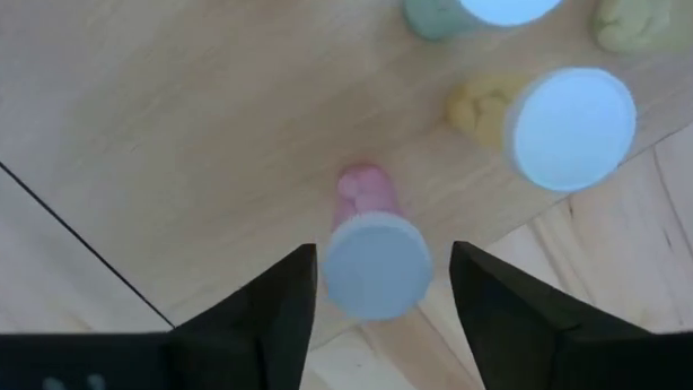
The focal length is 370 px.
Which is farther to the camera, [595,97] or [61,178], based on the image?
[61,178]

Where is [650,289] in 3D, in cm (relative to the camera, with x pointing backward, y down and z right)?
(-21.8, 5.8, 18.6)

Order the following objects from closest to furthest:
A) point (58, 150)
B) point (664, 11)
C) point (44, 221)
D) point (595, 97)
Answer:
point (595, 97) → point (664, 11) → point (58, 150) → point (44, 221)

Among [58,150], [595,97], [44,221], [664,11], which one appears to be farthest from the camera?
[44,221]

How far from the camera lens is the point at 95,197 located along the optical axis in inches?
5.64

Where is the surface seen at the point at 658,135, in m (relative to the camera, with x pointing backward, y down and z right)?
(-0.140, -0.023, 0.122)

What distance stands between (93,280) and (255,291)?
186mm

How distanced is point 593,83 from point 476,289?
0.051m

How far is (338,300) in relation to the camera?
8.7cm

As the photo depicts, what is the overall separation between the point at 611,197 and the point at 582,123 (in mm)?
155

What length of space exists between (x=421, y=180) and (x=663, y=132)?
3.76 inches

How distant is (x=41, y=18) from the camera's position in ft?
0.399

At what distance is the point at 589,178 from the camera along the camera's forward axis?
0.079 m

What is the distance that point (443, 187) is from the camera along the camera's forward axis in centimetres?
14.5

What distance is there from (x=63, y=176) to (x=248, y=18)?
9.4cm

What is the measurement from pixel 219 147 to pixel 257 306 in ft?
0.284

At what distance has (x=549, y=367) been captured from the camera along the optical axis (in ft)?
0.197

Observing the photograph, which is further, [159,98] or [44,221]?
[44,221]

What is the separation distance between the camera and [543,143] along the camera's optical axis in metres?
0.077

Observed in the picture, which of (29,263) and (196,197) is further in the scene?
(29,263)

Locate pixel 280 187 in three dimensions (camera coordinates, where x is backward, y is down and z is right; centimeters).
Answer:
(-14.4, -0.3, -2.6)

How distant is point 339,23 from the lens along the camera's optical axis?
124 mm

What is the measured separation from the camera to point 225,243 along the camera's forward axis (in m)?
0.152
